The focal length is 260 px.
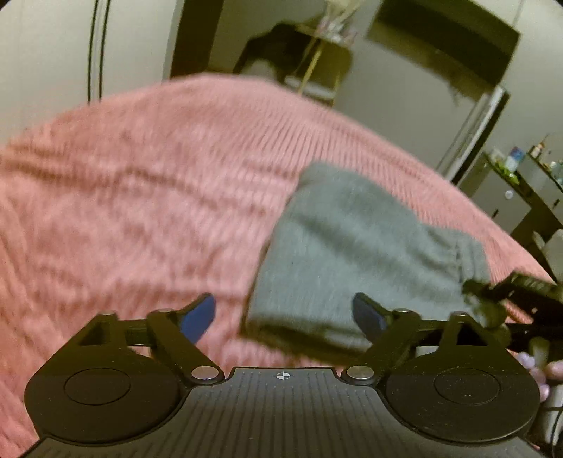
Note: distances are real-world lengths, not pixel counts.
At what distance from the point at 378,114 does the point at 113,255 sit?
1.96 m

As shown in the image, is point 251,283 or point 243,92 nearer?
point 251,283

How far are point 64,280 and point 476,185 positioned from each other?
5.866 ft

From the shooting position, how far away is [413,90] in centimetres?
149.7

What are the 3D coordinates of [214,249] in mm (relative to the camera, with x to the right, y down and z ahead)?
(-70, 15, 264)

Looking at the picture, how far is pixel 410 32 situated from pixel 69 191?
194.5 cm

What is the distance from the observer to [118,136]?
1.100 ft

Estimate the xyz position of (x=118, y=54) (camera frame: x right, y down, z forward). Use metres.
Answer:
(-0.767, -0.841, 0.837)

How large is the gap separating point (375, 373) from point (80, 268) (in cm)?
25.5

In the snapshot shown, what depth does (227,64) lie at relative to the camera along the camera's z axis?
205.5 centimetres

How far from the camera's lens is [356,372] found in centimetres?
6.1

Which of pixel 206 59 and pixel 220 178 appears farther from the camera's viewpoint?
pixel 206 59

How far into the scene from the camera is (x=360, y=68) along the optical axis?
1589 mm

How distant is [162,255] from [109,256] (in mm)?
55

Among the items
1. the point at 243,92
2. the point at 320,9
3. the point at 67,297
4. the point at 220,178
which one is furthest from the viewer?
the point at 320,9

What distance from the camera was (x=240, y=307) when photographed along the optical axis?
228 millimetres

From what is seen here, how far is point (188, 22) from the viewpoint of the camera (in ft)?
6.02

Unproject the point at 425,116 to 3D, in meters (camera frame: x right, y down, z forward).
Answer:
(1.018, -0.840, 1.551)

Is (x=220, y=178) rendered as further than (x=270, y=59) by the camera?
No

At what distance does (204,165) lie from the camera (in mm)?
358

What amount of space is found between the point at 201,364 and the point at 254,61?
1952mm

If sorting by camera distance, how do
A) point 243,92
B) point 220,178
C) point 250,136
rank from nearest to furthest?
point 220,178, point 250,136, point 243,92

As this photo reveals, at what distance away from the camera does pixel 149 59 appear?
101.5 centimetres
